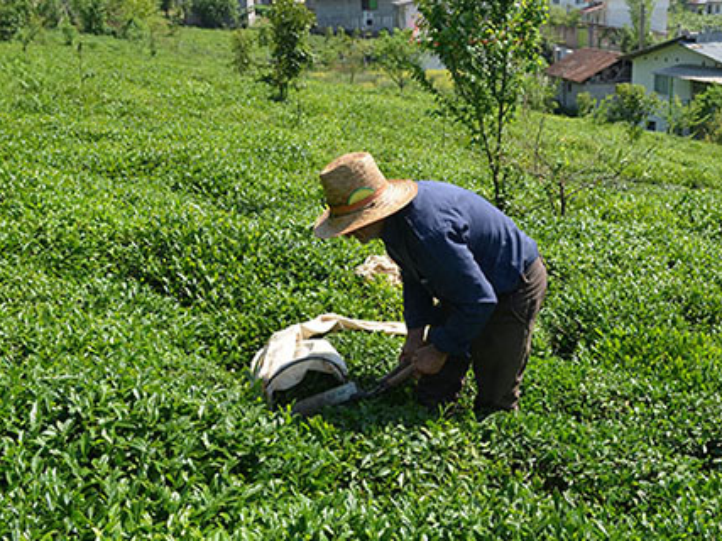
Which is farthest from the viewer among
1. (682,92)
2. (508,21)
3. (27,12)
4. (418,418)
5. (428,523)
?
(682,92)

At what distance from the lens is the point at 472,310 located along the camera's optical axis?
4.13 metres

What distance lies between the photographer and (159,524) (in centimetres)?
345

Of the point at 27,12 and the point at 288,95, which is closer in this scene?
the point at 288,95

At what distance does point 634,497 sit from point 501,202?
18.8 ft

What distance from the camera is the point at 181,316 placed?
6094mm

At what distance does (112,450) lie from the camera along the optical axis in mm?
3911

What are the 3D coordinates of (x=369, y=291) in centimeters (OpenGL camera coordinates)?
(8, -18, -699)

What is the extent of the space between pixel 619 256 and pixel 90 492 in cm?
602

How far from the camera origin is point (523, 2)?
8.60 m

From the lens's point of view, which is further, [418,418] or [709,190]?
[709,190]

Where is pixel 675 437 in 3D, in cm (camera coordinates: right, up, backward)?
(192, -101, -480)

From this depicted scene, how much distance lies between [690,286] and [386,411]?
3.89m

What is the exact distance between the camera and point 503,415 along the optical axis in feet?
15.7

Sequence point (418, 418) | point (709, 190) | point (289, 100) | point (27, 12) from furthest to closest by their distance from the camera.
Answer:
1. point (27, 12)
2. point (289, 100)
3. point (709, 190)
4. point (418, 418)

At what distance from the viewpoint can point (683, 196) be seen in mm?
11427

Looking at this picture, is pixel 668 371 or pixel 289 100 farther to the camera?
pixel 289 100

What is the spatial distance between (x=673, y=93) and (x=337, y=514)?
129 feet

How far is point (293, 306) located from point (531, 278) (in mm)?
2329

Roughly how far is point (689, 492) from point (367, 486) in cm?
169

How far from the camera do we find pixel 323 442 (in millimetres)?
4409

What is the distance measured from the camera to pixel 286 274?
7013 mm

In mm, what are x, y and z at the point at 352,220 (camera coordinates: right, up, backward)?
(-43, 262, -4196)
